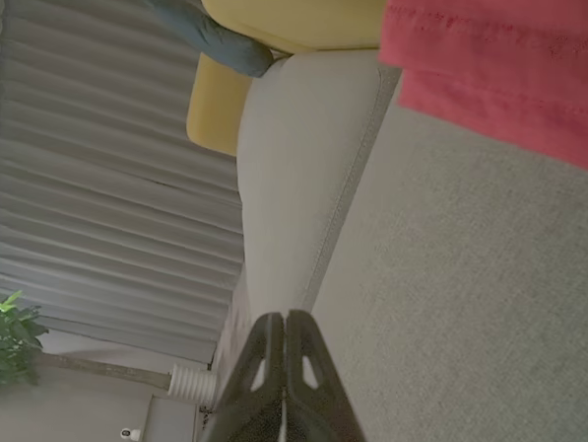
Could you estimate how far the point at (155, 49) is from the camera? I'd say 360cm.
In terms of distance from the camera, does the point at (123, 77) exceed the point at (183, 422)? yes
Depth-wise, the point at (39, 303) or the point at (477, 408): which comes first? Looks like the point at (477, 408).
